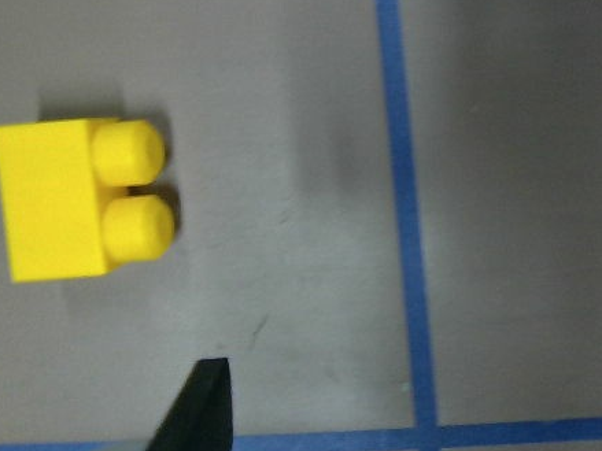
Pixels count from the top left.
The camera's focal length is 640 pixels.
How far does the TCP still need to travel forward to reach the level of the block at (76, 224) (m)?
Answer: 0.083 metres
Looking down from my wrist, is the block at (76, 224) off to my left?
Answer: Yes
